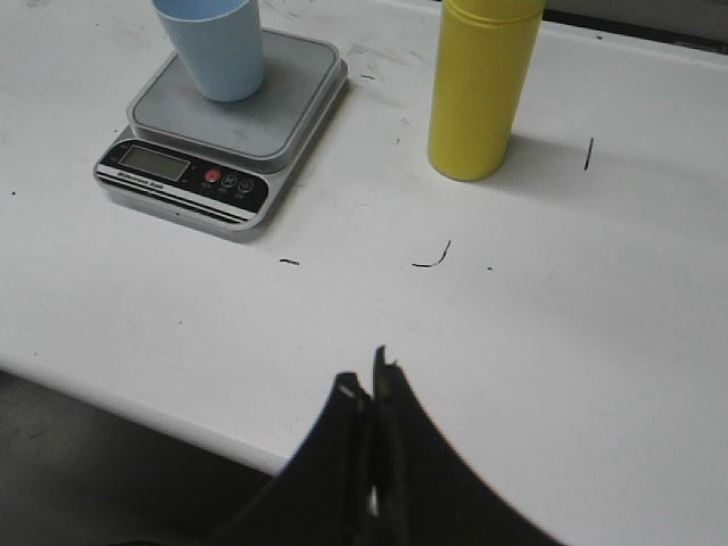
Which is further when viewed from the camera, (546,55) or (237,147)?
(546,55)

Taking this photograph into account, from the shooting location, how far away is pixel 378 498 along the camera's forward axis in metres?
0.102

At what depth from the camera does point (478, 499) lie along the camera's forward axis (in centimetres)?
6.9

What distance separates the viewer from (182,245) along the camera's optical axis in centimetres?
43.0

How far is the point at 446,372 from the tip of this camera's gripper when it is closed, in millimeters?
261

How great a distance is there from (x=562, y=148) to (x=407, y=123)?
0.132 metres

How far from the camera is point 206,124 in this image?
1.469 ft

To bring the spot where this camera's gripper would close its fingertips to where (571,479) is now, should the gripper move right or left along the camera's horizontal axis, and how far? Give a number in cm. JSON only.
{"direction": "right", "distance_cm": 12.1}

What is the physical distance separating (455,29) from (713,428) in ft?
0.949

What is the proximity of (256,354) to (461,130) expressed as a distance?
0.704 ft

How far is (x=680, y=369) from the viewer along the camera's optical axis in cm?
36.5

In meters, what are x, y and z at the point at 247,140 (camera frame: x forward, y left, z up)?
(0.437, 0.088, 0.093)

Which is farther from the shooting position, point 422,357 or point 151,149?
point 151,149

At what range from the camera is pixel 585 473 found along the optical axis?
0.332m

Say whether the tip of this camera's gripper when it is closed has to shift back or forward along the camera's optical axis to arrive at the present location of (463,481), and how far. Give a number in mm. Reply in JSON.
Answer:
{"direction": "back", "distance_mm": 43}

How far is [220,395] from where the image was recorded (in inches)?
14.31

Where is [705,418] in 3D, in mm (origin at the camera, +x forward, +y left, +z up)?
(348, -213, -97)

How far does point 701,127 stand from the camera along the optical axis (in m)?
0.480

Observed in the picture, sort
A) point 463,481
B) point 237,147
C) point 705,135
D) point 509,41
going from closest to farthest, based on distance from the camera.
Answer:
point 463,481 → point 509,41 → point 237,147 → point 705,135

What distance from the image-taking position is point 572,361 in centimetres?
37.0

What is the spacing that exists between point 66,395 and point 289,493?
36.5 cm

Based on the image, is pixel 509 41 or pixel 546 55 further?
pixel 546 55

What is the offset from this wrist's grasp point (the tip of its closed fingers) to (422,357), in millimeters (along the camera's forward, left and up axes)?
(258, -38, -34)

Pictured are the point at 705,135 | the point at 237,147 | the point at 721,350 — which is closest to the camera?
the point at 721,350

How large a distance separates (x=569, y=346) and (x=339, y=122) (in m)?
0.267

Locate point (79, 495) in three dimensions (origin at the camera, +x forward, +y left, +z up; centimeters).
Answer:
(95.2, 47.4, -39.7)

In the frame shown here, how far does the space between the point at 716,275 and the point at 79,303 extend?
0.455 m
